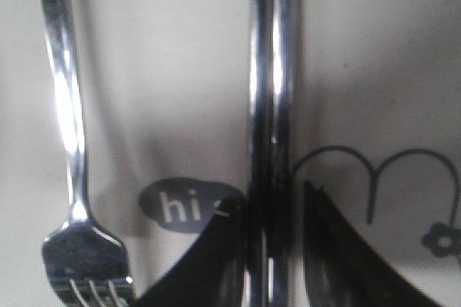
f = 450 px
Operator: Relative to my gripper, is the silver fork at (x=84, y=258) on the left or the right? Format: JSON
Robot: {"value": "left"}
